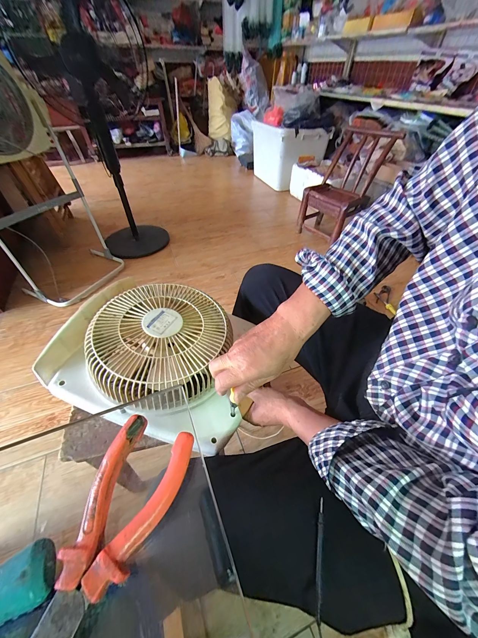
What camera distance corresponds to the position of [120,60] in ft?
5.915

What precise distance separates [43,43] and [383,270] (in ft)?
7.616

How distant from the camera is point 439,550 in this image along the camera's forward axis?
188mm

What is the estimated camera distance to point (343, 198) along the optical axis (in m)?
1.375

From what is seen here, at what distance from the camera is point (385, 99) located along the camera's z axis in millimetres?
1479

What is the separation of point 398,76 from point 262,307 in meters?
2.058

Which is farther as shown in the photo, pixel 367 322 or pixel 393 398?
pixel 367 322

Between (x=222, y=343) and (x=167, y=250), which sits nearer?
(x=222, y=343)

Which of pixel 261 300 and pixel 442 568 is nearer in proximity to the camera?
pixel 442 568

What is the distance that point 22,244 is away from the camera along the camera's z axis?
106.1 cm

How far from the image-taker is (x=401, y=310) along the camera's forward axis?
29.3 cm

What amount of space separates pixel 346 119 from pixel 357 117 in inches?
8.50

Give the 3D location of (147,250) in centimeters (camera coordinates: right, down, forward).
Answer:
(-55.6, -41.9, 146.1)

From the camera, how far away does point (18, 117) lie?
2.706 ft

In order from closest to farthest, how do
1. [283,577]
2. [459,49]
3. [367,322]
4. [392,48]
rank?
[283,577]
[367,322]
[459,49]
[392,48]

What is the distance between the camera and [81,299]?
117.1cm

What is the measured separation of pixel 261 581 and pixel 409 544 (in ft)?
0.541

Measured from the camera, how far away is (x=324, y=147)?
1.843 metres

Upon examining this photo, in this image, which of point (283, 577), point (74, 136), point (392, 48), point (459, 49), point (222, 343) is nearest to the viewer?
point (283, 577)

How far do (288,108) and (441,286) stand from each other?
7.038 feet

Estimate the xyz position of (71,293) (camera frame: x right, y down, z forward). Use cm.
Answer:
(-87.0, -13.3, 124.3)

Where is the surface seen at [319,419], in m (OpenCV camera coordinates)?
(0.122, 0.152, 0.364)

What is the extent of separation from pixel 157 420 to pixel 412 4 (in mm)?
2324
